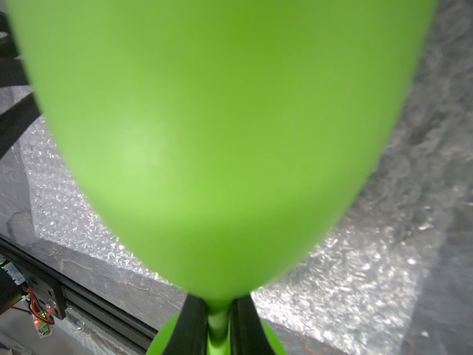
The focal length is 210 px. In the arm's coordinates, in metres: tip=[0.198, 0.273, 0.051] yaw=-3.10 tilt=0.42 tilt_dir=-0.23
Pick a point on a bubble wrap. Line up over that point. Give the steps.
Bubble wrap: at (344, 299)
Where the gripper would land: (246, 231)
Gap right in the picture ≈ 0.061 m
Gap up in the picture ≈ -0.029 m
Picture right, in the arm's axes = (cos(yaw), sin(yaw)) = (cos(-3.10), sin(-3.10)) = (-0.999, -0.042)
Picture up, in the arm's axes = (-sin(yaw), cos(yaw)) = (0.042, -0.999)
Move = gap right · picture right + gap up · picture up = 0.061 · (-0.999, -0.042) + (-0.029) · (0.042, -0.999) = (-0.062, 0.026) m
Goal = tip + move = (0.198, 0.273) + (-0.062, 0.026) = (0.136, 0.299) m
Length of the move = √((-0.062)² + 0.026²) = 0.067 m
Lined up before moving (within 0.02 m)? 0.067 ≥ 0.02, so no
